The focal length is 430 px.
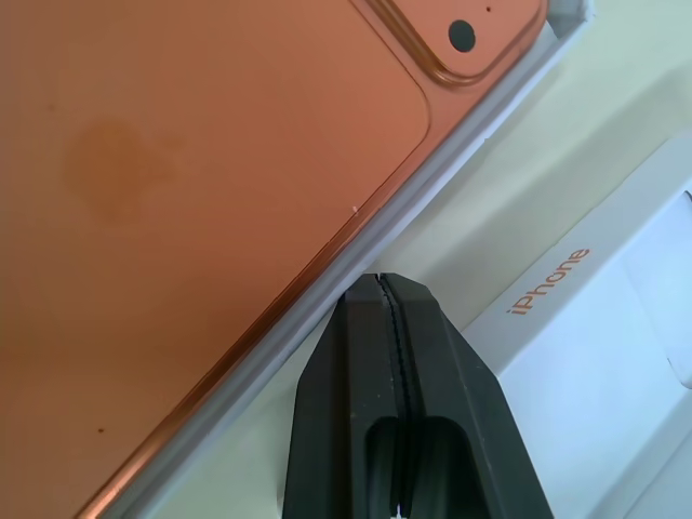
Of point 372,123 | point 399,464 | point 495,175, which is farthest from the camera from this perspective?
point 495,175

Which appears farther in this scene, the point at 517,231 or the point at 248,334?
the point at 517,231

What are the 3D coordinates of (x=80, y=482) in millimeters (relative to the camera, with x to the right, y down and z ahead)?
(-43, 37, 70)

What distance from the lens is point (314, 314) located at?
83mm

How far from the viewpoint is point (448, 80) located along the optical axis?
0.091 meters

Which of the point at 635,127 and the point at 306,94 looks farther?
the point at 635,127

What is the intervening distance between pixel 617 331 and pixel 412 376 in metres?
0.097

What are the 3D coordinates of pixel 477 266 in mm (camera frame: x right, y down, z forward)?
(37, 2, 117)

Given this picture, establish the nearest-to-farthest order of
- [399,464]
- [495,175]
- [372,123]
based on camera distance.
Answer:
[399,464], [372,123], [495,175]

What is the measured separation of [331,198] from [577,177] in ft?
0.294

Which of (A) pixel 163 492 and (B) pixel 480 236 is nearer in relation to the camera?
(A) pixel 163 492

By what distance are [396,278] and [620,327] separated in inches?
3.37

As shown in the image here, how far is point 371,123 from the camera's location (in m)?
0.086

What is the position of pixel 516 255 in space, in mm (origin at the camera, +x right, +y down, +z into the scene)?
(50, -1, 121)

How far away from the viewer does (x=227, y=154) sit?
0.078m

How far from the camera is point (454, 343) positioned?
70 mm

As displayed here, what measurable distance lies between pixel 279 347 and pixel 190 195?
33 mm

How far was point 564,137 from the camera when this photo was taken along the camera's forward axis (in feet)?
0.425

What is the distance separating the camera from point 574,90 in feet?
0.430

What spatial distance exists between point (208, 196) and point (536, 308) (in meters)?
0.081

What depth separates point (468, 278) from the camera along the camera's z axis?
0.116 meters

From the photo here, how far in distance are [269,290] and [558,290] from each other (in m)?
0.073

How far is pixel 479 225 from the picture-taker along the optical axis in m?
0.117
